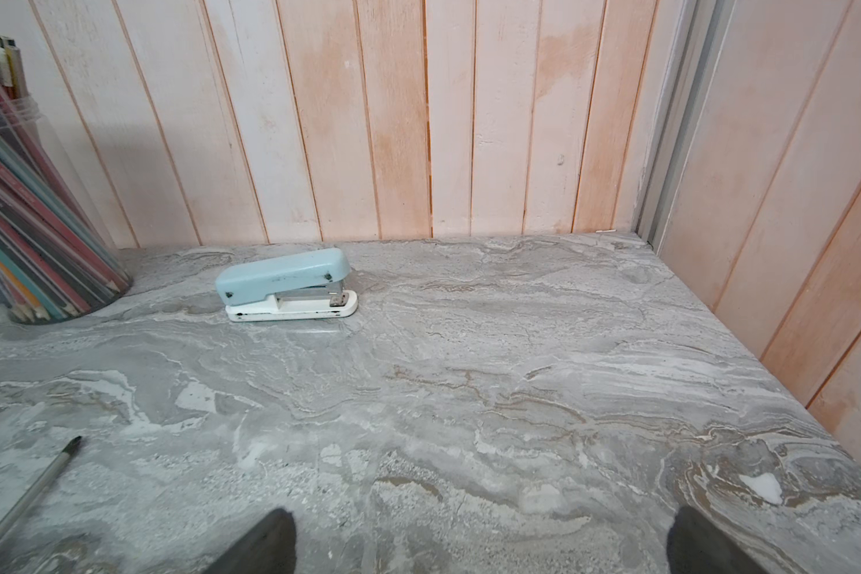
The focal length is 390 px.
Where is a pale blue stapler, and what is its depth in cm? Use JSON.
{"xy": [293, 286], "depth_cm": 31.4}
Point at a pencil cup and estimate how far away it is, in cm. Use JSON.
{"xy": [42, 260], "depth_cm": 30.2}
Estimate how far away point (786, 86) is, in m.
0.338
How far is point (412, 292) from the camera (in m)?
0.372
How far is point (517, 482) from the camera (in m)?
0.224
